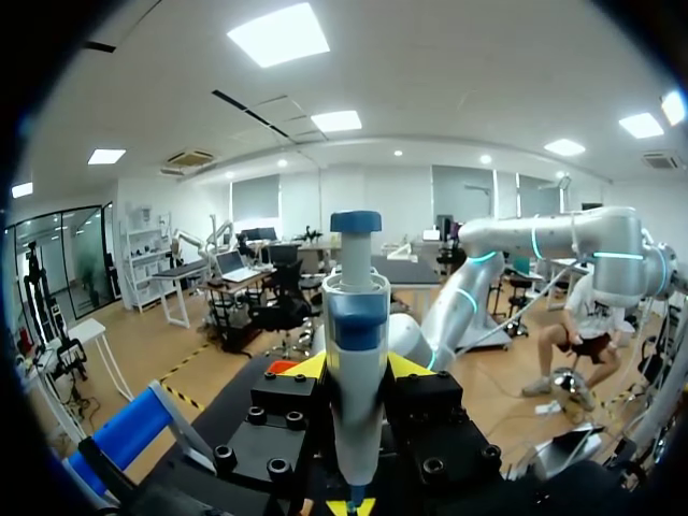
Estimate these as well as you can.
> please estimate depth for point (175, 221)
~3876 millimetres
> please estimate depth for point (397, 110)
~2292 millimetres
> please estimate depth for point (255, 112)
~2038 millimetres
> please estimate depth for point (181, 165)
~3005 millimetres
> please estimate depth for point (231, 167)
~3777 millimetres
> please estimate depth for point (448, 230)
~4766 millimetres
